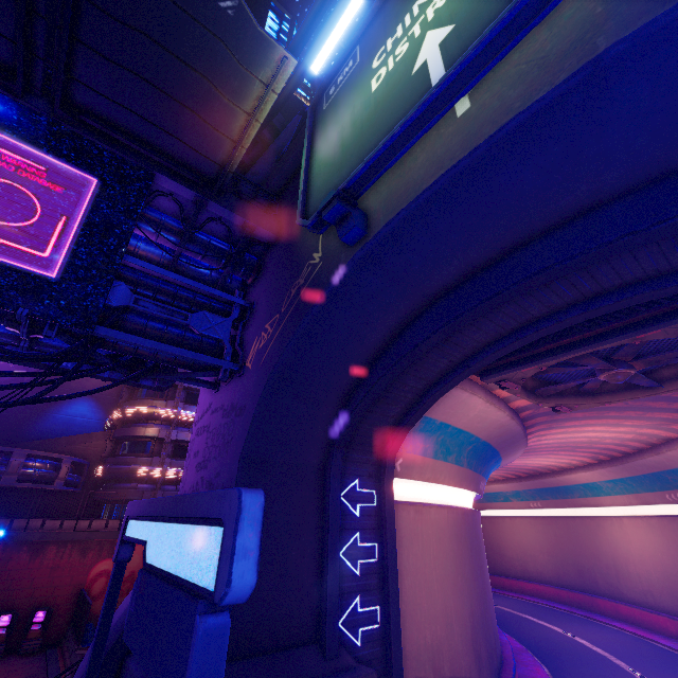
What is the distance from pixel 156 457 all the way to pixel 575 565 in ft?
132

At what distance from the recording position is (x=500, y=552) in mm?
41500

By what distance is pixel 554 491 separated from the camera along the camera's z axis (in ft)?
115

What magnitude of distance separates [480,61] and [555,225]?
10.4 ft

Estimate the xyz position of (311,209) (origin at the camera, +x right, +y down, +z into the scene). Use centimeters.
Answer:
(-62, -298, 779)

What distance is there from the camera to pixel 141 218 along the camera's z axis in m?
9.52

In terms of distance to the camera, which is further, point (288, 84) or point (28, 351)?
point (288, 84)

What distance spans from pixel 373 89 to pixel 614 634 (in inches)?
1495

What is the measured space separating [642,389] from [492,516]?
39952mm

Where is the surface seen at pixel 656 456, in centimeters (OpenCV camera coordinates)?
(1999, 738, 2136)

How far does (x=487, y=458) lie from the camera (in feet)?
56.6

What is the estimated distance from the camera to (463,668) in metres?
11.6

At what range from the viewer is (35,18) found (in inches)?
264

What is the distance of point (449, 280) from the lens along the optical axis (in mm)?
7715

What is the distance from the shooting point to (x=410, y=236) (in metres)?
6.60

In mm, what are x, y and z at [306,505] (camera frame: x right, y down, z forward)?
(-852, 4399, 8938)

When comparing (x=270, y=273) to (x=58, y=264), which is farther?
(x=270, y=273)

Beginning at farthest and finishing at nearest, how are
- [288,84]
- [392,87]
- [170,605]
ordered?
1. [288,84]
2. [392,87]
3. [170,605]

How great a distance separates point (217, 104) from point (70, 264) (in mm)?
5042

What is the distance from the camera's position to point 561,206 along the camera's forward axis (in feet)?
19.5

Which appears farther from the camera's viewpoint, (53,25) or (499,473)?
(53,25)

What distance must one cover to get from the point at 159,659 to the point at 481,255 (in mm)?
7770

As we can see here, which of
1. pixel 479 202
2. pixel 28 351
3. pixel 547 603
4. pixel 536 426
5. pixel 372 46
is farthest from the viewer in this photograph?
pixel 547 603
